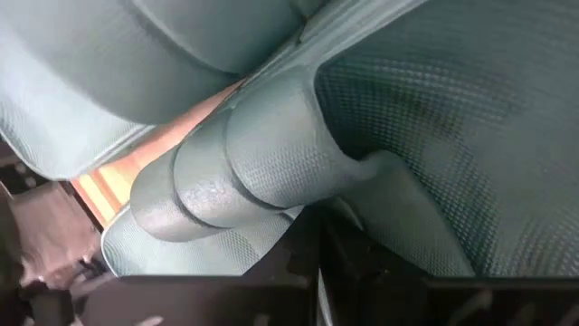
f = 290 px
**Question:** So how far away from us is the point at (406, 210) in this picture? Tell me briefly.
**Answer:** Estimated at 0.099 m.

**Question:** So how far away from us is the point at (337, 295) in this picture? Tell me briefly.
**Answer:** Estimated at 0.079 m.

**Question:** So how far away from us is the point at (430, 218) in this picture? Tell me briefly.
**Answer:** Estimated at 0.099 m.

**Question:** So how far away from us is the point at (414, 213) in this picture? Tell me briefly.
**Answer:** Estimated at 0.099 m.

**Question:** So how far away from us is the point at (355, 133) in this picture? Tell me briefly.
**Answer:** Estimated at 0.098 m.

